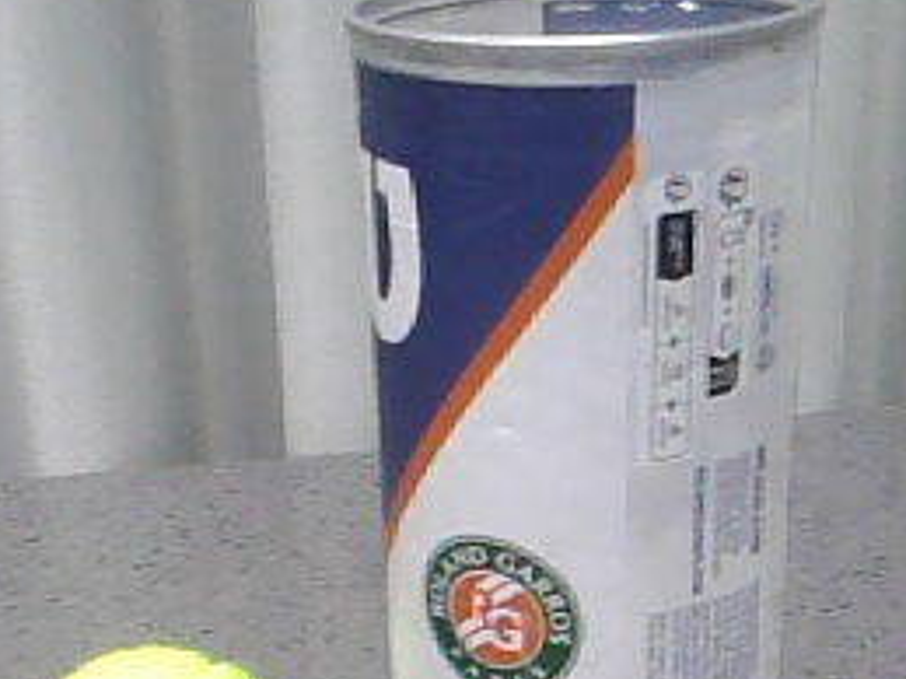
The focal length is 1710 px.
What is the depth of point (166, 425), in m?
0.656
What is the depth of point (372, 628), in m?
0.525
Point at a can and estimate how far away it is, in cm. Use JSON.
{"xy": [585, 131], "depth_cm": 24.2}
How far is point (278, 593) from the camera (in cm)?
54.9
